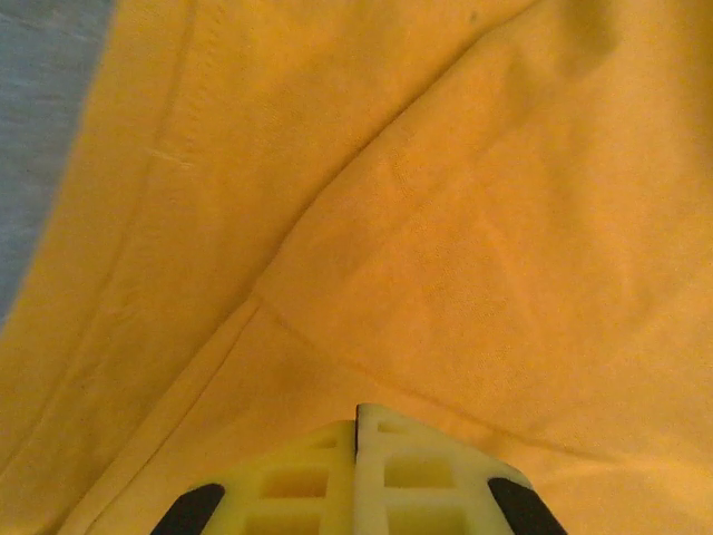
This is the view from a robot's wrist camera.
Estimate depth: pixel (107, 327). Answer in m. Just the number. 0.104
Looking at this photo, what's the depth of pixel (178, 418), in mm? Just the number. 109
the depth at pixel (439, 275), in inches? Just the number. 4.7
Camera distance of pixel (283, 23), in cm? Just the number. 10.4
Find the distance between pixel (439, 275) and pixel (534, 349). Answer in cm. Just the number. 4.0
